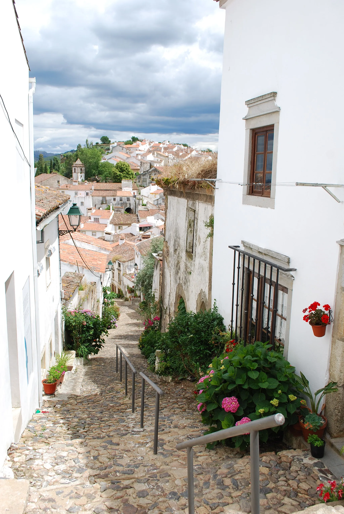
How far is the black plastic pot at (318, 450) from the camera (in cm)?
422.7
